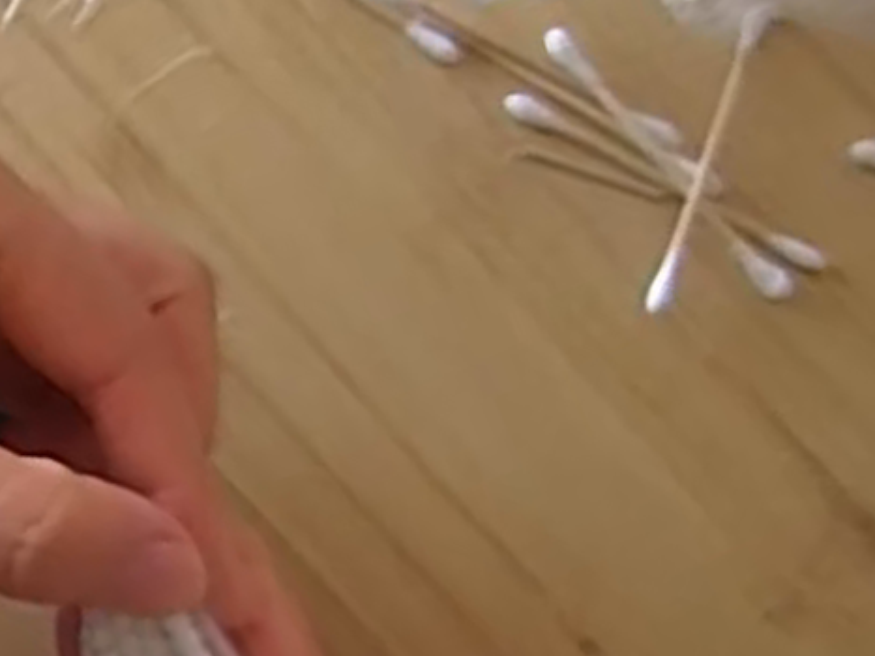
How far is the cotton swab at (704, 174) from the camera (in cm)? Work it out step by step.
Opposite edges: (759, 9), (652, 315)
Real size ~ 6.6 cm
Apparent size = sqrt((759 - 652)**2 + (315 - 9)**2) = 324 px
Focal length ~ 1490 px
Distance from the camera = focal length * real size / apparent size = 1490 * 6.6 / 324 = 30.4 cm
